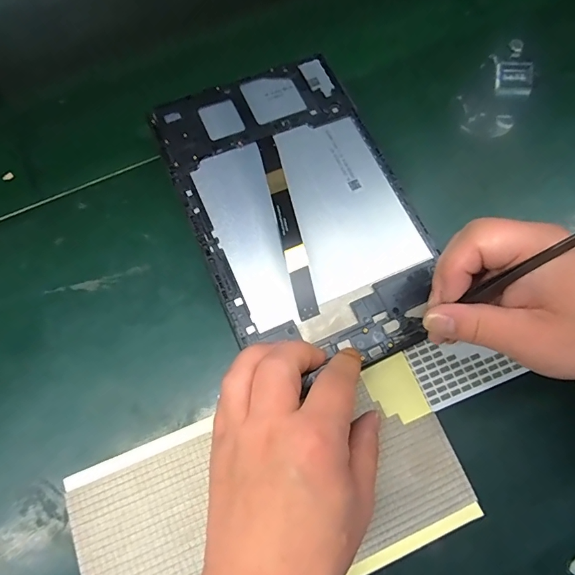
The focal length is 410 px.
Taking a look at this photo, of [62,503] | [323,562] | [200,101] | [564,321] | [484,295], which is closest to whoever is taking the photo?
[323,562]

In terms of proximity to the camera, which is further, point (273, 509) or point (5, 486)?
point (5, 486)

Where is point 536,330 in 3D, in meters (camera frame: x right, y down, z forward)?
(0.128, 0.022, 0.208)

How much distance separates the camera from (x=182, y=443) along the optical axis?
266 mm

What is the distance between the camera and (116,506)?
25.4cm

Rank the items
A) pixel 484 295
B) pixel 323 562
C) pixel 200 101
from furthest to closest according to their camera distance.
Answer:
1. pixel 200 101
2. pixel 484 295
3. pixel 323 562

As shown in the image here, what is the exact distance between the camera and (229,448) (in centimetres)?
21.5

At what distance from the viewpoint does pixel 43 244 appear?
1.016ft

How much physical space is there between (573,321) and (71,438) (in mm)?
302

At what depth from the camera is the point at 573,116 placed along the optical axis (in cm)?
34.7

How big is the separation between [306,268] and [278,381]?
90mm

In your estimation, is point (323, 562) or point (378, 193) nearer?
point (323, 562)

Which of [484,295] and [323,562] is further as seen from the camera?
[484,295]

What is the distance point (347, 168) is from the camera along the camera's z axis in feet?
0.995

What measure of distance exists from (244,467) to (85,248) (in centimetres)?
20.7

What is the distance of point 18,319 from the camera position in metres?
0.293

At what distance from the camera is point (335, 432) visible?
19.6 centimetres

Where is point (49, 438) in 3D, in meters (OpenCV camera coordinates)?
(-0.155, 0.098, 0.270)

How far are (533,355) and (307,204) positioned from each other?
168 millimetres

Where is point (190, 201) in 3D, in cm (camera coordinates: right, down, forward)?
(-6.9, -6.1, 29.2)

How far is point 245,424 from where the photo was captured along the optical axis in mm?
213

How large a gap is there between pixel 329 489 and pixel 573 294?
5.92 inches

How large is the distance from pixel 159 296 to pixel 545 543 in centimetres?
29.8
